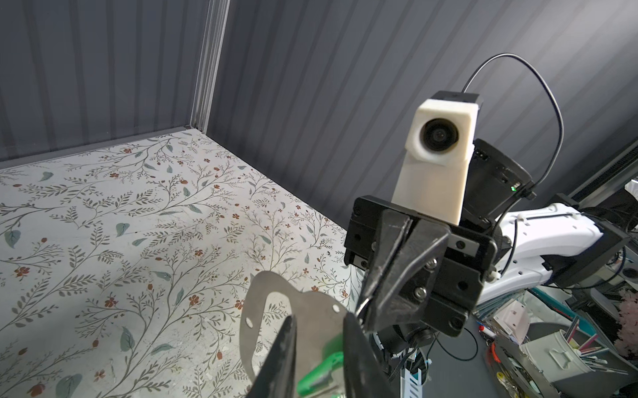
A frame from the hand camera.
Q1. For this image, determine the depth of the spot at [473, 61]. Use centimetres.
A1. 49.5 cm

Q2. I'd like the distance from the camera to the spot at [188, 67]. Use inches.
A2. 25.5 in

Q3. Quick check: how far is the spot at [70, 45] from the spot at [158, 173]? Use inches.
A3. 9.9 in

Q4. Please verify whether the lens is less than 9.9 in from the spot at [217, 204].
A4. No

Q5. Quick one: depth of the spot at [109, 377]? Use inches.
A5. 10.6 in

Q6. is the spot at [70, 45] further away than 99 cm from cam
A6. No

